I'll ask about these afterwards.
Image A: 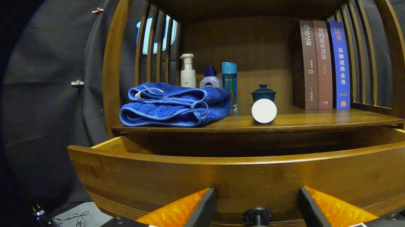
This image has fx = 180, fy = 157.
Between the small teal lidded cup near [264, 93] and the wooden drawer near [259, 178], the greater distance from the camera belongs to the small teal lidded cup.
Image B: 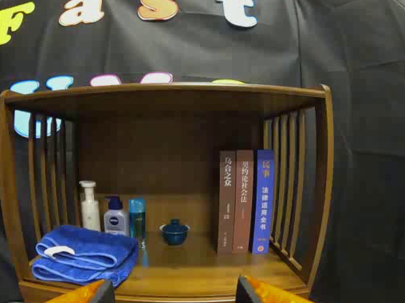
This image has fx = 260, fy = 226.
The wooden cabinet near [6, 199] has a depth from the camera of 13.4 inches.
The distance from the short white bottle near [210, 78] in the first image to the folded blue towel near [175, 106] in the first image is 9.0 inches.
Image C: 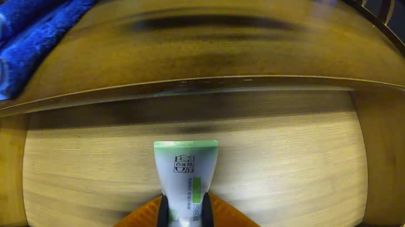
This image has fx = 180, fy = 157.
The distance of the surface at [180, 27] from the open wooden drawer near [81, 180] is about 7.7 inches.
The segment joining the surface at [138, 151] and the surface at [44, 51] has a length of 5.5 inches.
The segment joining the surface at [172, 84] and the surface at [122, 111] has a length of 5.9 inches.
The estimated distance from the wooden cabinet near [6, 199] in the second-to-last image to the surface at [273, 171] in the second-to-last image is 20.9 inches.
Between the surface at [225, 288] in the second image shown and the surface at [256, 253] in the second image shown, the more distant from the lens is the surface at [256, 253] in the second image shown.
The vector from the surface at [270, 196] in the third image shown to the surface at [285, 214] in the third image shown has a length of 1.2 inches.
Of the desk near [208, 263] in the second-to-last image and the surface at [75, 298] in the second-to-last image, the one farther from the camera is the desk near [208, 263] in the second-to-last image.
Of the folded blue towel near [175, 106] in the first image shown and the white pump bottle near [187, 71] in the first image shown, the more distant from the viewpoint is the white pump bottle.
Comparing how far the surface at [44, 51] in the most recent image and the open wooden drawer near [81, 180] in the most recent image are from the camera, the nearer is the surface at [44, 51] in the most recent image.
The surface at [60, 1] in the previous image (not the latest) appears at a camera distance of 37.0 inches.
